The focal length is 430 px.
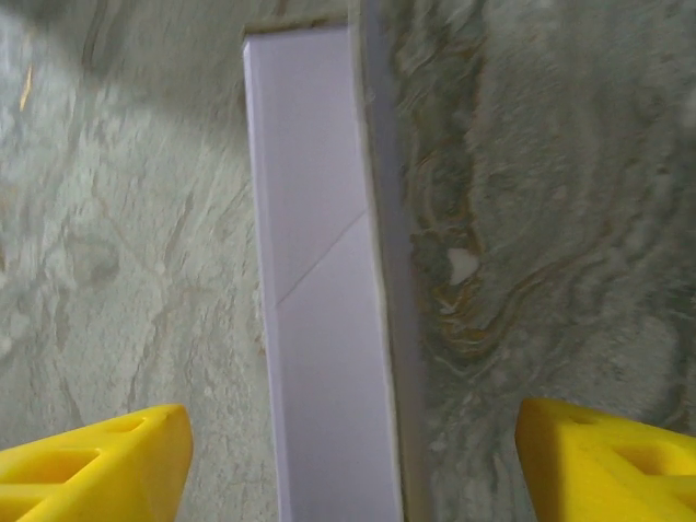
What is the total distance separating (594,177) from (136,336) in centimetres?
29.1

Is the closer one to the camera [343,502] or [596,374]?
[343,502]

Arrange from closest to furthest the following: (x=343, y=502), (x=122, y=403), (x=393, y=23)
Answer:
(x=343, y=502) < (x=122, y=403) < (x=393, y=23)

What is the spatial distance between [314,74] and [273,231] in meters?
0.045

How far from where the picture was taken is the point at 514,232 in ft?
0.838

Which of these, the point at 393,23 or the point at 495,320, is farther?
the point at 393,23

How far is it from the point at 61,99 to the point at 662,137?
0.375m

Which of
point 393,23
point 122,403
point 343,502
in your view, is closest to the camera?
point 343,502

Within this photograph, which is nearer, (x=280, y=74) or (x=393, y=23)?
(x=280, y=74)

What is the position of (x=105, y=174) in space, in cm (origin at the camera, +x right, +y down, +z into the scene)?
(-14.8, -5.3, 26.0)

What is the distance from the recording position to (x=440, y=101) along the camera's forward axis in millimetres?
264

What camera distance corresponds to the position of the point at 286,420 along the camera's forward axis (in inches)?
4.39

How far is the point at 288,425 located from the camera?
0.111 m

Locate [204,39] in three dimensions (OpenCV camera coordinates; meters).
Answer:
(-0.091, -0.140, 0.269)

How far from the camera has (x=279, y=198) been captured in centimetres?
11.5

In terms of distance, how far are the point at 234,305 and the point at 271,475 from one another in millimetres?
99

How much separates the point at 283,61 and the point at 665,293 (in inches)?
10.12

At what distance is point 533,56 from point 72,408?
1.151 feet

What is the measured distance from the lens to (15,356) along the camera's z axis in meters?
0.249

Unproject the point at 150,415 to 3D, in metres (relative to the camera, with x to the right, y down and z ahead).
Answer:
(-0.040, 0.031, 0.085)

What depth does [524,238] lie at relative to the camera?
255 millimetres

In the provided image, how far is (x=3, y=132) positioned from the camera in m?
0.264

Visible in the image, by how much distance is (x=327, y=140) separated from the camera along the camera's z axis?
0.379 ft
